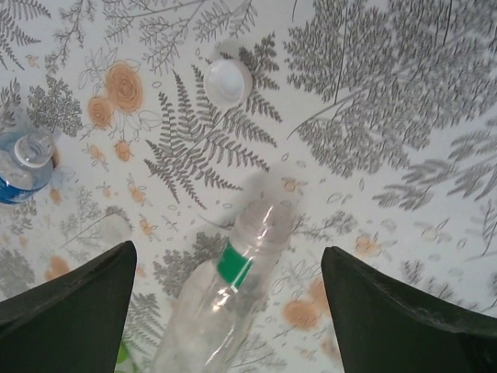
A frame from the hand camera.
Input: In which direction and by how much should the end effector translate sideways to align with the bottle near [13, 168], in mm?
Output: 207 mm left.
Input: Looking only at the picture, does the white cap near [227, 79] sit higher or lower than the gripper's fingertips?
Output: The white cap near [227, 79] is higher in the picture.
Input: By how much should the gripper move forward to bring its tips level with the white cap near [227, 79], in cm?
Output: 13.5 cm in the pointing direction.
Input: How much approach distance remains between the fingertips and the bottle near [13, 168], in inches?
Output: Approx. 6.4 in.
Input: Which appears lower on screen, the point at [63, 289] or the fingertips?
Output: The point at [63, 289] is lower in the picture.
